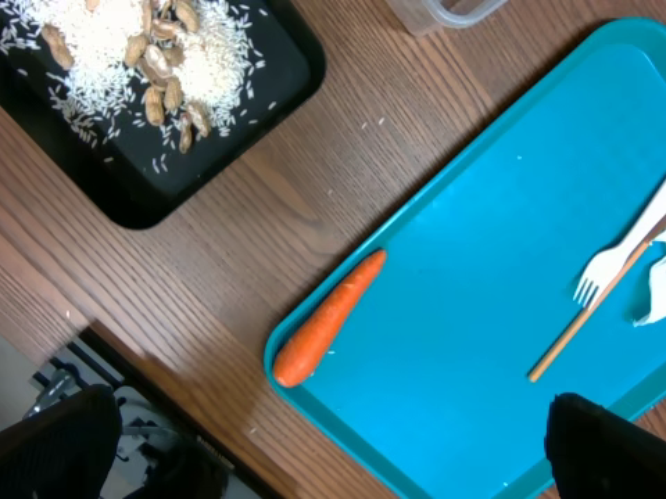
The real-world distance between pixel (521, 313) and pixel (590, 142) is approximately 151mm.
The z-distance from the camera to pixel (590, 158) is 358mm.
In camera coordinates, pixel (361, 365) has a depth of 393mm.
